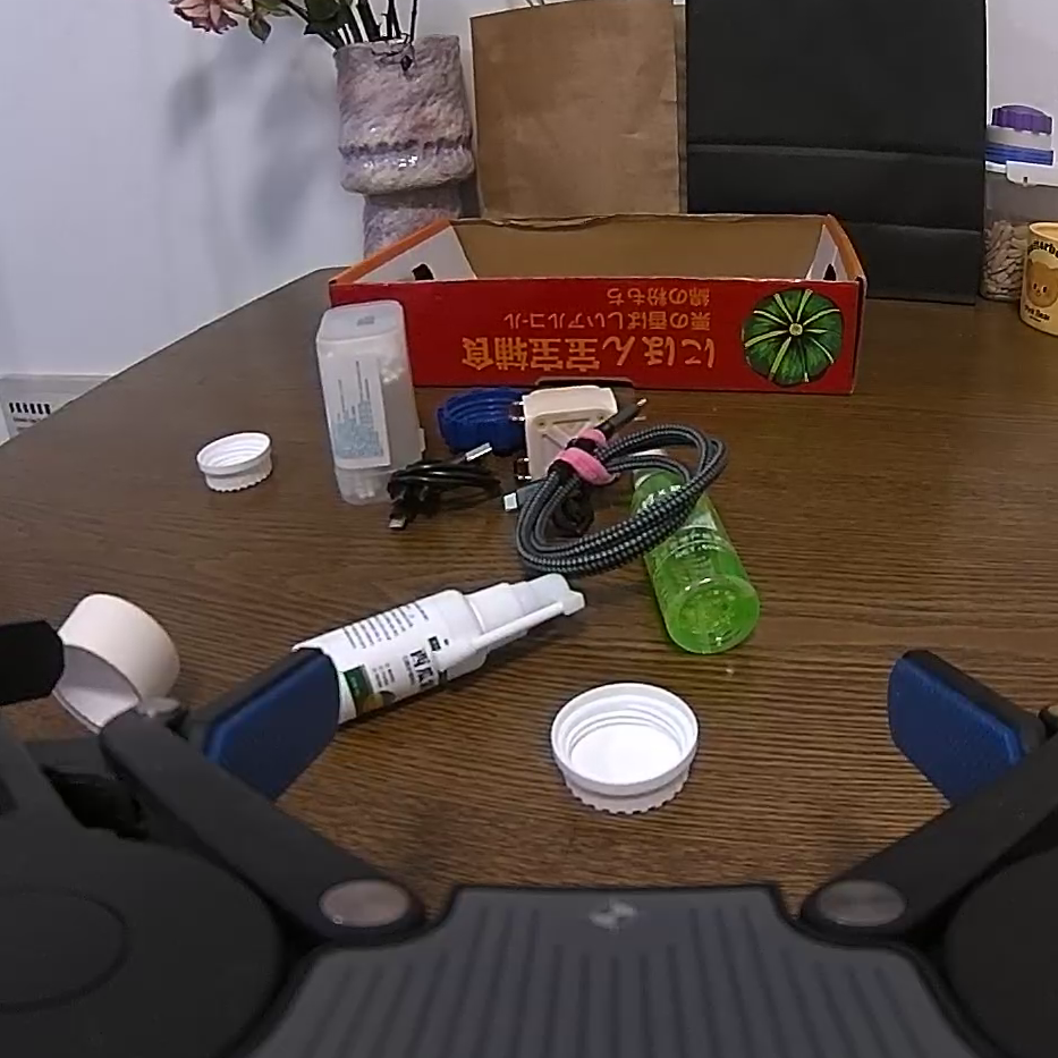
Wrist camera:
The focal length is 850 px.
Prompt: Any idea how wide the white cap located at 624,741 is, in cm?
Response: about 4.0 cm

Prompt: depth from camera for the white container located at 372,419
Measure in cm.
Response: about 37.3 cm

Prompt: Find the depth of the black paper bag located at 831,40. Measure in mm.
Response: about 613 mm

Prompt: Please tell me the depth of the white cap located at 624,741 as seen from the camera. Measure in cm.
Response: about 22.5 cm

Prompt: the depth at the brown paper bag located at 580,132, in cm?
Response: about 73.5 cm

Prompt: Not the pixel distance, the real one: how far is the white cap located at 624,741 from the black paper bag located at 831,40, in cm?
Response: about 59.6 cm

